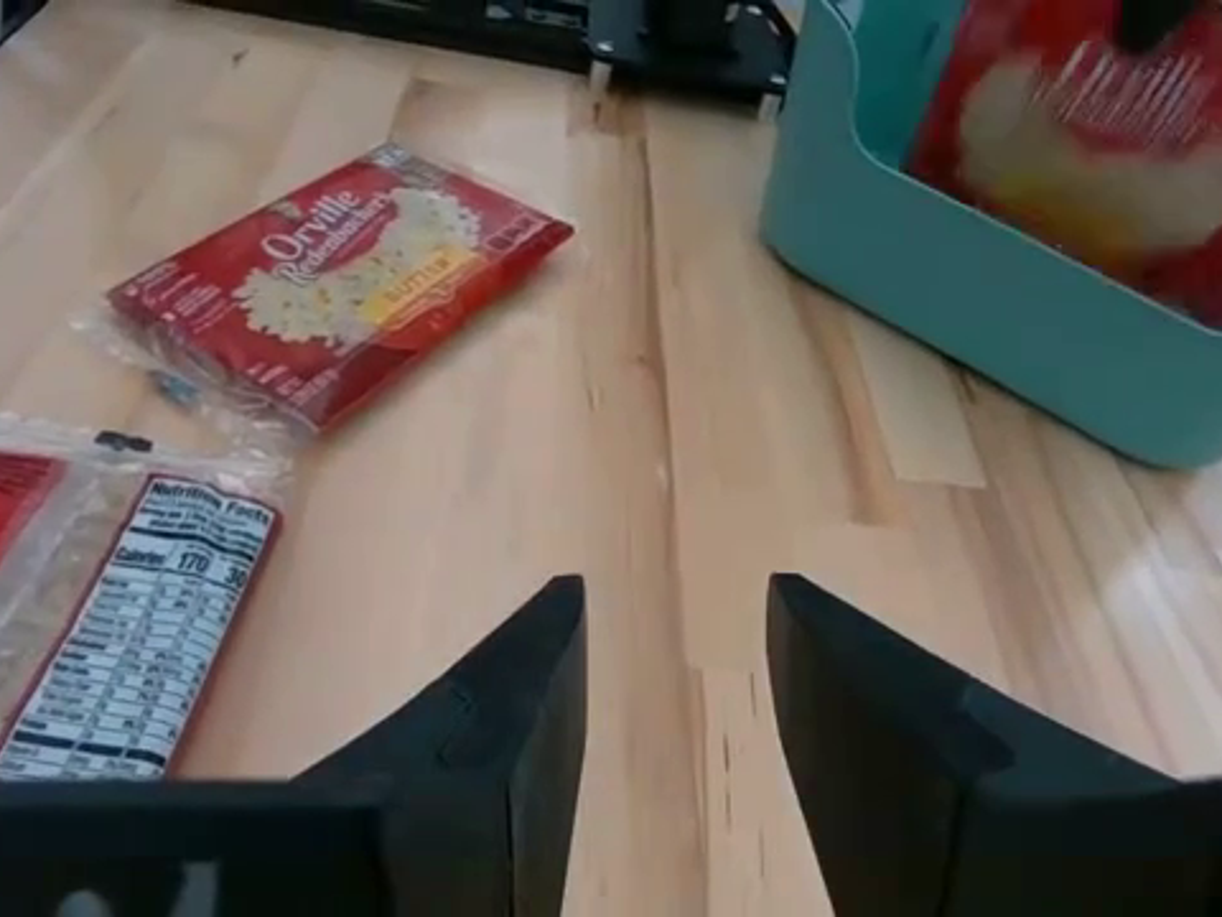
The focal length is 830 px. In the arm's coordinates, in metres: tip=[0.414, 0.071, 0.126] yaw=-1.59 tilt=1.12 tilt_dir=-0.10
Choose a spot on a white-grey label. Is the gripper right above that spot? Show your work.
White-grey label: at (95, 729)
Where the gripper would land: (554, 901)
Gap right in the picture ≈ -0.118 m
Gap up in the picture ≈ 0.029 m
Picture right, in the arm's axes = (cos(yaw), sin(yaw)) = (cos(-1.59), sin(-1.59)) = (-0.019, -1.000)
Picture up, in the arm's axes = (-sin(yaw), cos(yaw)) = (1.000, -0.019)
Move = gap right · picture right + gap up · picture up = -0.118 · (-0.019, -1.000) + 0.029 · (1.000, -0.019) = (0.031, 0.117) m
Target = tip + move = (0.414, 0.071) + (0.031, 0.117) = (0.445, 0.188) m
Distance to move = √(0.031² + 0.117²) = 0.121 m
Lined up (within 0.02 m)? 0.121 ≥ 0.02, so no
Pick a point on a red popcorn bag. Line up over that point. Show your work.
Red popcorn bag: at (1164, 154)
Where the gripper would land: (554, 901)
Gap right in the picture ≈ 0.215 m
Gap up in the picture ≈ 0.249 m
Picture right, in the arm's axes = (cos(yaw), sin(yaw)) = (cos(-1.59), sin(-1.59)) = (-0.019, -1.000)
Picture up, in the arm's axes = (-sin(yaw), cos(yaw)) = (1.000, -0.019)
Move = gap right · picture right + gap up · picture up = 0.215 · (-0.019, -1.000) + 0.249 · (1.000, -0.019) = (0.245, -0.220) m
Target = tip + move = (0.414, 0.071) + (0.245, -0.220) = (0.659, -0.149) m
Distance to move = √(0.245² + (-0.220)²) = 0.329 m
Lined up before moving (within 0.02 m)? 0.329 ≥ 0.02, so no
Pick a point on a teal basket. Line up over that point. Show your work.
Teal basket: at (1169, 385)
Where the gripper would land: (554, 901)
Gap right in the picture ≈ 0.231 m
Gap up in the picture ≈ 0.186 m
Picture right, in the arm's axes = (cos(yaw), sin(yaw)) = (cos(-1.59), sin(-1.59)) = (-0.019, -1.000)
Picture up, in the arm's axes = (-sin(yaw), cos(yaw)) = (1.000, -0.019)
Move = gap right · picture right + gap up · picture up = 0.231 · (-0.019, -1.000) + 0.186 · (1.000, -0.019) = (0.182, -0.235) m
Target = tip + move = (0.414, 0.071) + (0.182, -0.235) = (0.596, -0.164) m
Distance to move = √(0.182² + (-0.235)²) = 0.297 m
Lined up before moving (within 0.02 m)? 0.297 ≥ 0.02, so no
